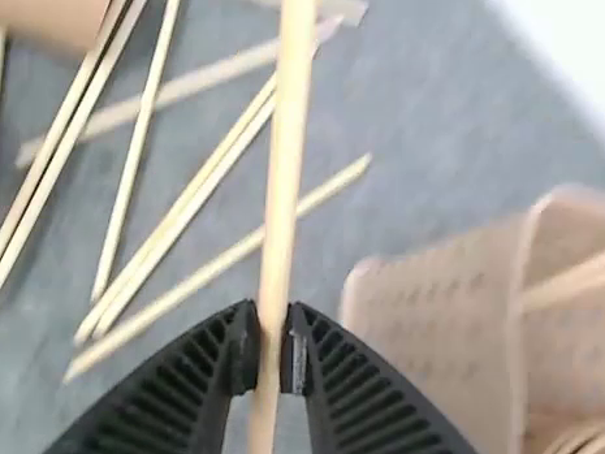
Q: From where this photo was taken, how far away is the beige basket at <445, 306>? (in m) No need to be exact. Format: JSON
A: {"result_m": 0.22}
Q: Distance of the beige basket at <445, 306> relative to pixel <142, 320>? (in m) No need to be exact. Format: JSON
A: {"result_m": 0.15}
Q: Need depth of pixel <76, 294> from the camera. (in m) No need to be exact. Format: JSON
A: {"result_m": 0.29}
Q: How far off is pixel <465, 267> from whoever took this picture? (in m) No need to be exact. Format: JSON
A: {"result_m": 0.22}
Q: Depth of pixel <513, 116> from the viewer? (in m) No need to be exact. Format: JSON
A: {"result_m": 0.39}
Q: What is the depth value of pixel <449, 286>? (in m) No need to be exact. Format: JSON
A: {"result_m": 0.23}
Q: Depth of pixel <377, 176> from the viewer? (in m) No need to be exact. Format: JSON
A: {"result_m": 0.35}
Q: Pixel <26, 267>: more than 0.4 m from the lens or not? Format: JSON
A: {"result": false}
